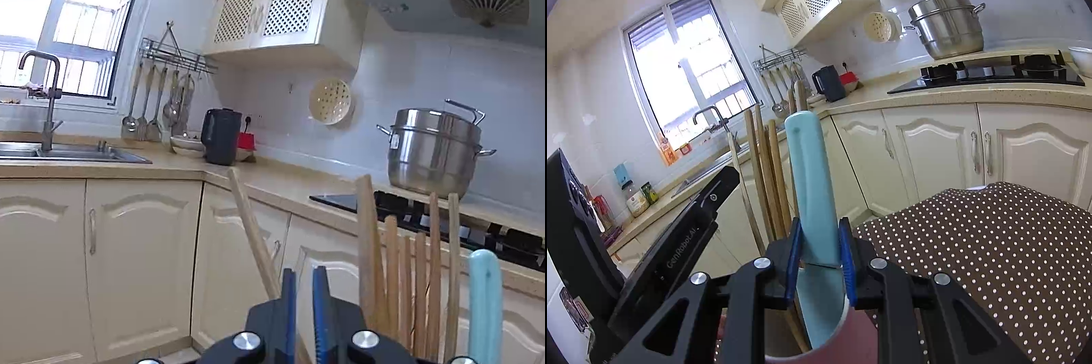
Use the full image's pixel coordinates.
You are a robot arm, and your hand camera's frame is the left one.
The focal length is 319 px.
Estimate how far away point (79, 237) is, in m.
0.76
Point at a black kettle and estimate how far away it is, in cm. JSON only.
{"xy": [221, 137], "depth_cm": 127.7}
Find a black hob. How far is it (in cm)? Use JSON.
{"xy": [473, 232], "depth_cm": 73.5}
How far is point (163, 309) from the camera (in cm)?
106.3
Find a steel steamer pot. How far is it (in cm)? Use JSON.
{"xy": [435, 153], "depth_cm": 82.8}
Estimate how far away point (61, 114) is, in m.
1.04
